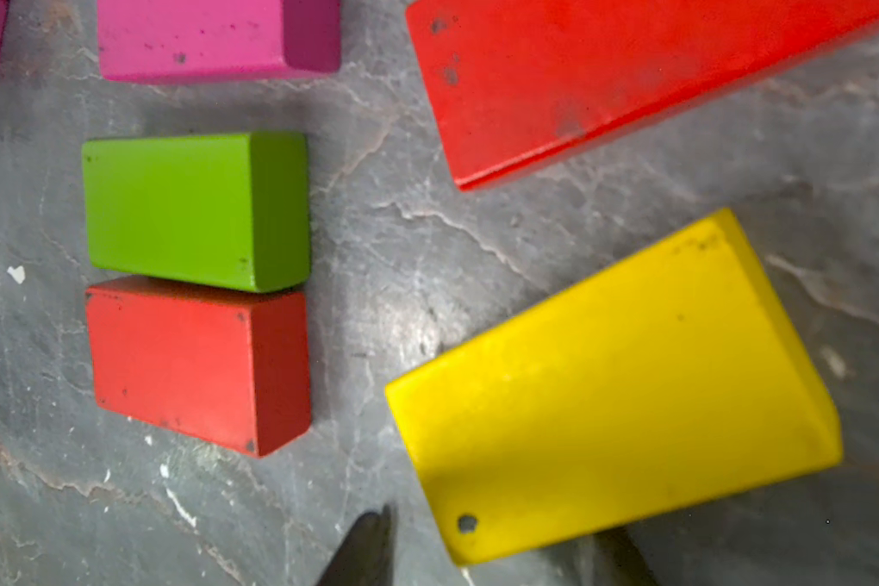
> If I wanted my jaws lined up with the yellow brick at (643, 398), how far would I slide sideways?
Right: 0.020 metres
